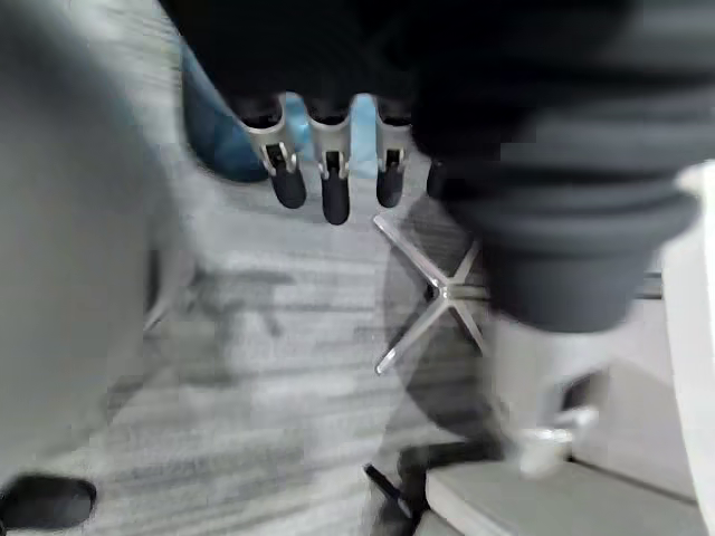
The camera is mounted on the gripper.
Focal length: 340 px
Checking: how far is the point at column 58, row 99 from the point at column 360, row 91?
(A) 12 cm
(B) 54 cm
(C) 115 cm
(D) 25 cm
A
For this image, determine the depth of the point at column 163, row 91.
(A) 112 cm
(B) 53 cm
B
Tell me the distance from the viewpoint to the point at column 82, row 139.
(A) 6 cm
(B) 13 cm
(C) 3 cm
B
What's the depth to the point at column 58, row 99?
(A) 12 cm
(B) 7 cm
A
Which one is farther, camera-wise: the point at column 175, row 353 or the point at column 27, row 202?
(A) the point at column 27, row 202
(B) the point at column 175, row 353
B
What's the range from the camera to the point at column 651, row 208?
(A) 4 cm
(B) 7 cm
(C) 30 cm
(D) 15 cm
B
